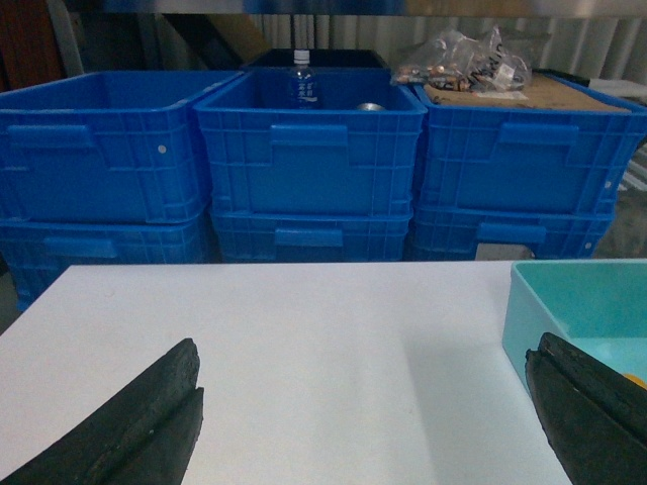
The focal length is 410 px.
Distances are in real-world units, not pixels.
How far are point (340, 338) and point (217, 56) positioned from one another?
3.810 ft

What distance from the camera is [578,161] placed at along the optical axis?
599 mm

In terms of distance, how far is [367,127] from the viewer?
549 millimetres

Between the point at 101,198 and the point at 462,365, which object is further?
the point at 101,198

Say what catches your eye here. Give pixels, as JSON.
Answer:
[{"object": "blue box", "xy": [566, 294]}]

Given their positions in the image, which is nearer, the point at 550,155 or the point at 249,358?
the point at 249,358

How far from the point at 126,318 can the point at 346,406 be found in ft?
0.955

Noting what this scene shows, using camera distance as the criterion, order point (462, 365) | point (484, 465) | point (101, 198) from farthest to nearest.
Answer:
point (101, 198) > point (462, 365) > point (484, 465)

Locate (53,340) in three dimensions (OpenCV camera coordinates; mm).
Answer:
(-317, 98, 461)

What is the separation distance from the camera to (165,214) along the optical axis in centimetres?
57.3

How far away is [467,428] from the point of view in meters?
0.362

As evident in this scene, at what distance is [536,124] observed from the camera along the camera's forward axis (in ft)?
1.871

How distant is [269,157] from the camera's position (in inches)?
22.61

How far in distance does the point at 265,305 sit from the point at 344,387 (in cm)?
16.4

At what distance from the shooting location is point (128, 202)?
569 mm

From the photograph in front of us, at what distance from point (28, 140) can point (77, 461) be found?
601 millimetres

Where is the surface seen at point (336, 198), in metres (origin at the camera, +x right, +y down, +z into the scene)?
(0.005, -0.082, 0.608)

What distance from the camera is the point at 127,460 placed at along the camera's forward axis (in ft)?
0.240
